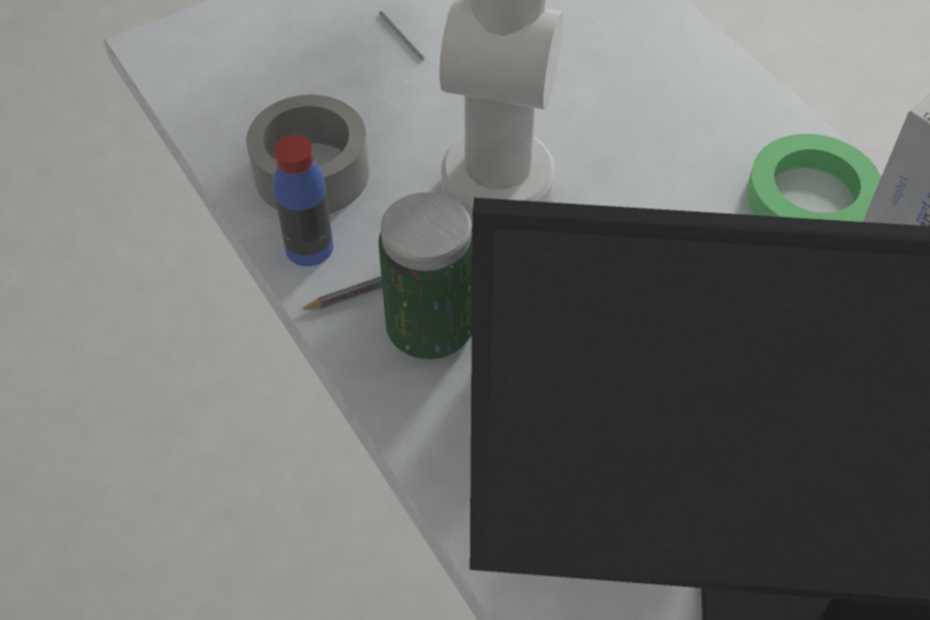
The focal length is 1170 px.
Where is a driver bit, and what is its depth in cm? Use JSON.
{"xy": [401, 36], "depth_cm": 118.2}
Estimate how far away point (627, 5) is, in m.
1.216
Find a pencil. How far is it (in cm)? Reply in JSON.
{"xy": [344, 294], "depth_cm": 98.2}
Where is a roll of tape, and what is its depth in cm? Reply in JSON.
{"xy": [813, 157], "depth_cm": 106.9}
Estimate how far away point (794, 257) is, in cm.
46.0
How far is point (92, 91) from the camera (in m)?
2.492
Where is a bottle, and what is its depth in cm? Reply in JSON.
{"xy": [301, 202], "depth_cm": 94.6}
